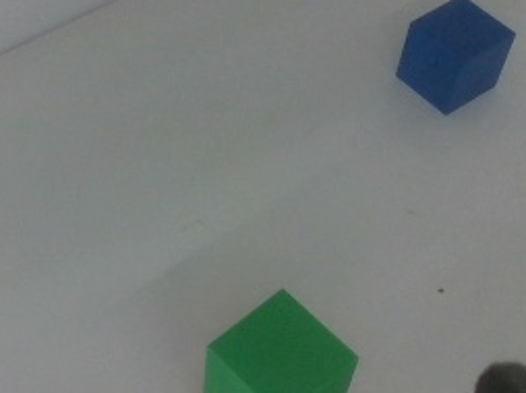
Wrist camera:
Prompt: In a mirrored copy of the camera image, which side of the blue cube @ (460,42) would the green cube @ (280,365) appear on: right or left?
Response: right

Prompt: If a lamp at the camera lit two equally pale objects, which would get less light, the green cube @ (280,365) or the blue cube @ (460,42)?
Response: the blue cube

